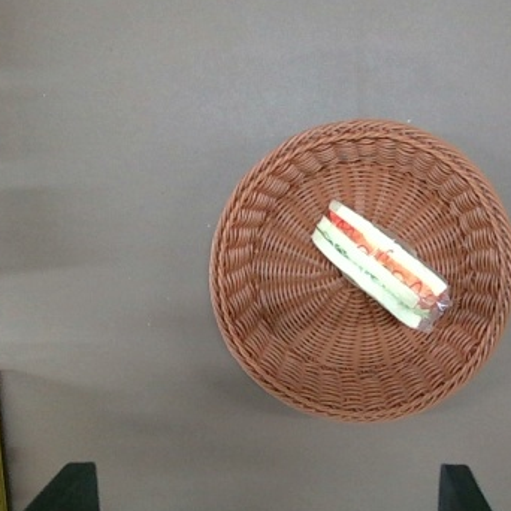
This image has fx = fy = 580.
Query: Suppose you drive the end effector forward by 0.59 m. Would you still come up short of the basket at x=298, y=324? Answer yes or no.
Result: No
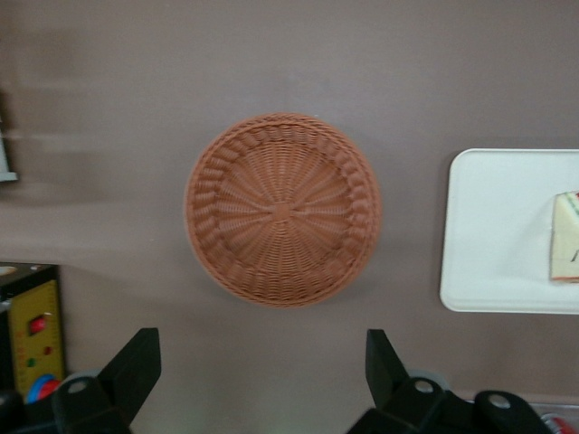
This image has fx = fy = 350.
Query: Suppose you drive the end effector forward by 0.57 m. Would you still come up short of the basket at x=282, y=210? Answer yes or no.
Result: No
